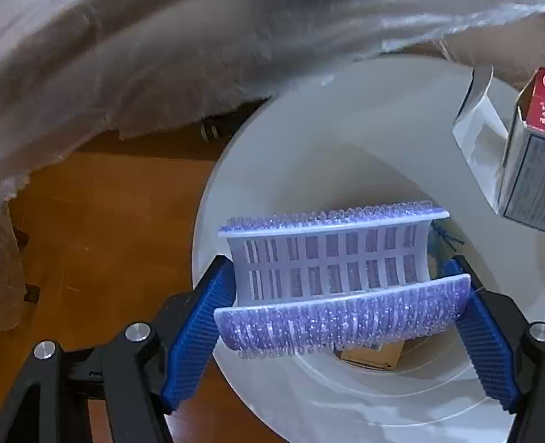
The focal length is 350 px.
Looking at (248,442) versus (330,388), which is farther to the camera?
(248,442)

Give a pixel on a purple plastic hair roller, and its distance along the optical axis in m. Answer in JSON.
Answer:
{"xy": [336, 273], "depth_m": 0.105}

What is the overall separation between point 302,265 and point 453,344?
308mm

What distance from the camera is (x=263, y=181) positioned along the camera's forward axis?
24.9cm

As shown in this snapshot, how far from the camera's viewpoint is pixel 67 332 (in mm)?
1131

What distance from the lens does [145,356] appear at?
7.3 centimetres

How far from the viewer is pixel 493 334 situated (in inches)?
2.62

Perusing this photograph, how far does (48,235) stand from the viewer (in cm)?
125.4

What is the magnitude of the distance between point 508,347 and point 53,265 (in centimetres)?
150.4

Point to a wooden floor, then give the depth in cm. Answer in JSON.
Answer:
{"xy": [114, 216], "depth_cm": 121.4}

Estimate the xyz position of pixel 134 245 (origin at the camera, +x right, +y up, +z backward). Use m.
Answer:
(-0.489, -0.095, -1.172)

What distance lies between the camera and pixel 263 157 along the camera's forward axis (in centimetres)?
24.1

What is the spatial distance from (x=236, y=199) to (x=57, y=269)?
1311 mm

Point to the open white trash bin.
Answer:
[285,159]

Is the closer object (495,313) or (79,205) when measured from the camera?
(495,313)

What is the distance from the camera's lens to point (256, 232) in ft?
0.343

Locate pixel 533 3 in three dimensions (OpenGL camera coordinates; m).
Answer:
(0.093, 0.079, -0.082)

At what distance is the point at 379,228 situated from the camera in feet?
0.330

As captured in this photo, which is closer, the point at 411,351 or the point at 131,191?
the point at 411,351

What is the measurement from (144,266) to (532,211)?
117.5 cm
